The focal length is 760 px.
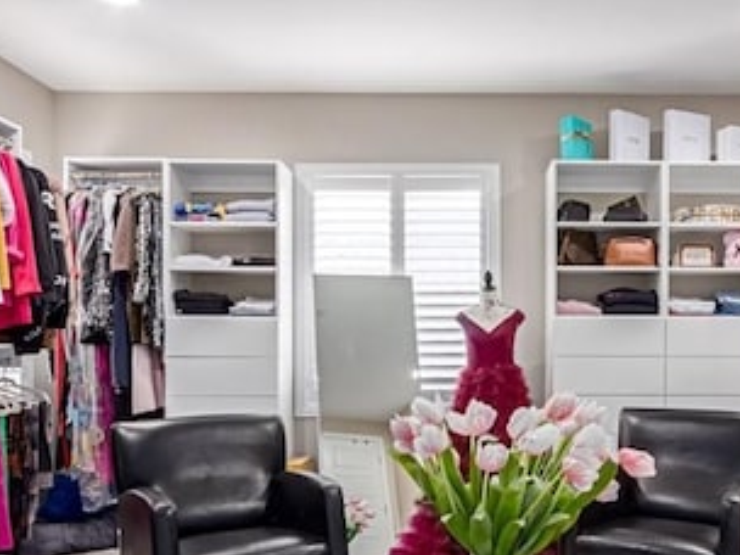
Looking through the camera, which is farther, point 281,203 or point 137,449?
point 281,203

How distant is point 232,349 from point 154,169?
4.28ft

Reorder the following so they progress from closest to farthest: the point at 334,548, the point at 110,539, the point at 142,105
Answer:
1. the point at 334,548
2. the point at 110,539
3. the point at 142,105

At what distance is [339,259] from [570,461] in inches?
129

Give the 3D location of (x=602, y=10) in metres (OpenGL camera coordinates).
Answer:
(1.13, 1.27, -3.66)

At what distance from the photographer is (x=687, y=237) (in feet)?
15.5

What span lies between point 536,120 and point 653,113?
76cm

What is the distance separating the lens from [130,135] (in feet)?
17.2

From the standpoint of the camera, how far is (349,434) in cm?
435

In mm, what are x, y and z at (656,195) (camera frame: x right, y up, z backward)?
(1772, 499, -4575)

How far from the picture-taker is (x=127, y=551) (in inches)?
114

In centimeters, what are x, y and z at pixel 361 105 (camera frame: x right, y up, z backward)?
(-3, 109, -508)

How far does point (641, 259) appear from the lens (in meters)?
4.39

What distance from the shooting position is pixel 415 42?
4.16 m

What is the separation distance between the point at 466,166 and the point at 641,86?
120 cm

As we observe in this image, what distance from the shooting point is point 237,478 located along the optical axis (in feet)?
10.7

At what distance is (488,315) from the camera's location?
392 cm

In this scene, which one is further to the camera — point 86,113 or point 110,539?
point 86,113

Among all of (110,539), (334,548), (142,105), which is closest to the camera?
(334,548)

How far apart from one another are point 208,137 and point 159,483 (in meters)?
2.66

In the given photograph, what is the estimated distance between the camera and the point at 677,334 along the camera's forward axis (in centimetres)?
432

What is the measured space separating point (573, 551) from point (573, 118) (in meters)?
2.72

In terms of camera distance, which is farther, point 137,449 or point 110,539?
point 110,539
